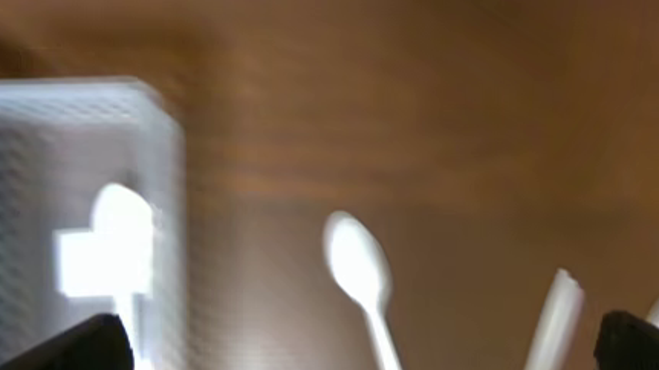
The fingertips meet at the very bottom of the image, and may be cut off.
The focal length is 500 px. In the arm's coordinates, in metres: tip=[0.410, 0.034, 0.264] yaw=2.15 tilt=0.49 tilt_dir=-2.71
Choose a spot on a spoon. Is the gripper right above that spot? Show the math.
Spoon: at (352, 249)
Where the gripper would land: (325, 237)
Offset right in the picture: about 0.020 m
Offset up in the picture: about -0.010 m
Picture right, in the arm's axes = (cos(yaw), sin(yaw)) = (cos(2.15), sin(2.15)) = (-0.547, 0.837)
Picture up, in the arm's axes = (-sin(yaw), cos(yaw)) = (-0.837, -0.547)
Move = offset right * picture right + offset up * picture up = 0.020 * (-0.547, 0.837) + (-0.010) * (-0.837, -0.547) = (-0.003, 0.022) m
Goal = tip + move = (0.410, 0.034) + (-0.003, 0.022) = (0.407, 0.056) m
Distance to move = sqrt((-0.003)^2 + 0.022^2) = 0.022 m
Lined up (within 0.02 m)? 0.022 >= 0.02, so no
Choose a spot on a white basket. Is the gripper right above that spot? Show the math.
White basket: at (23, 144)
Where the gripper would land: (325, 237)
Offset right in the picture: about -0.214 m
Offset up in the picture: about 0.066 m
Picture right, in the arm's axes = (cos(yaw), sin(yaw)) = (cos(2.15), sin(2.15)) = (-0.547, 0.837)
Picture up, in the arm's axes = (-sin(yaw), cos(yaw)) = (-0.837, -0.547)
Move = offset right * picture right + offset up * picture up = -0.214 * (-0.547, 0.837) + 0.066 * (-0.837, -0.547) = (0.062, -0.215) m
Goal = tip + move = (0.410, 0.034) + (0.062, -0.215) = (0.472, -0.181) m
Distance to move = sqrt(0.062^2 + (-0.215)^2) = 0.224 m
Lined up (within 0.02 m)? 0.224 >= 0.02, so no
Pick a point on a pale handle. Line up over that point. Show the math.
Pale handle: at (563, 303)
Where the gripper would land: (325, 237)
Offset right in the picture: about 0.183 m
Offset up in the picture: about -0.051 m
Picture right, in the arm's axes = (cos(yaw), sin(yaw)) = (cos(2.15), sin(2.15)) = (-0.547, 0.837)
Picture up, in the arm's axes = (-sin(yaw), cos(yaw)) = (-0.837, -0.547)
Move = offset right * picture right + offset up * picture up = 0.183 * (-0.547, 0.837) + (-0.051) * (-0.837, -0.547) = (-0.057, 0.181) m
Goal = tip + move = (0.410, 0.034) + (-0.057, 0.181) = (0.353, 0.215) m
Distance to move = sqrt((-0.057)^2 + 0.181^2) = 0.190 m
Lined up before moving (within 0.02 m)? 0.190 >= 0.02, so no
